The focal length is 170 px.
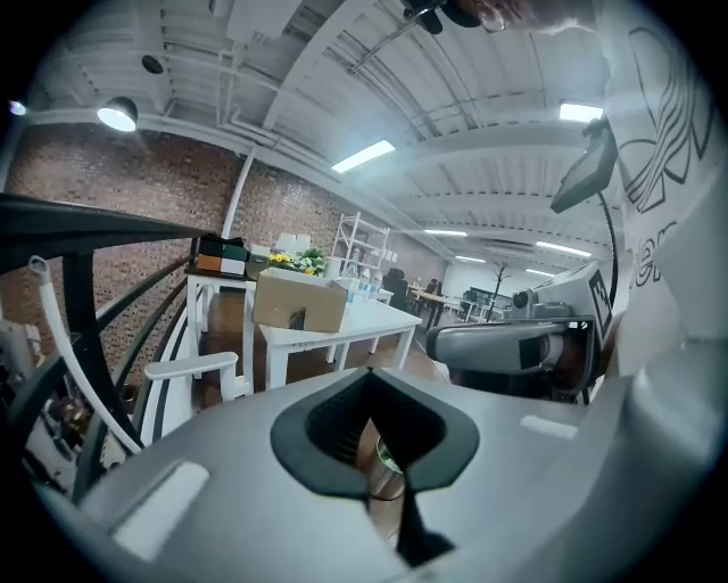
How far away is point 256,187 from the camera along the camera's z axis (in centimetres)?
211.1

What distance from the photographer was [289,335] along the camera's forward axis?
1.336 feet

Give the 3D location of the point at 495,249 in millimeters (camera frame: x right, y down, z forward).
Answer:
(3664, -1165, 4085)

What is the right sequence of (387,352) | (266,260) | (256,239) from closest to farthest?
1. (266,260)
2. (387,352)
3. (256,239)

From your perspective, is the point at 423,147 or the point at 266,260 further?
the point at 423,147

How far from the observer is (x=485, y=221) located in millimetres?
3394

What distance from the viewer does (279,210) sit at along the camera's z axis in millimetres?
2458

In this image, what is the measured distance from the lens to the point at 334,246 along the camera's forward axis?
3354 mm

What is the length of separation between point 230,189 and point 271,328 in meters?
2.71

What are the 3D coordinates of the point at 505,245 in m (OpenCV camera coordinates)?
(3.903, -1.277, 3.905)

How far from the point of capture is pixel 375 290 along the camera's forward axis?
1113mm

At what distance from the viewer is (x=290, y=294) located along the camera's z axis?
1.356 ft

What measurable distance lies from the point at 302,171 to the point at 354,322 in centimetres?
298.2

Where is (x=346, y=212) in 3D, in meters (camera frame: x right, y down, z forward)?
(-0.383, -1.617, 3.314)

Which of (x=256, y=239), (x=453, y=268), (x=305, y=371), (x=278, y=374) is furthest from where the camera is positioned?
(x=453, y=268)

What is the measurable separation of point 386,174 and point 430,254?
3.03 metres

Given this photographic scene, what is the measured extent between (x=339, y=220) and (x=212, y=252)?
2826 mm

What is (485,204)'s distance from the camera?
8.107 ft

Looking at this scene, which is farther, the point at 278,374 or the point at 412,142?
the point at 412,142

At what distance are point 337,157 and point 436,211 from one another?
2284mm

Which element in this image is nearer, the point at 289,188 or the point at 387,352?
the point at 387,352

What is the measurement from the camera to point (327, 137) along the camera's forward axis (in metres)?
1.97

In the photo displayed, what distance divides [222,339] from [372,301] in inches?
52.91
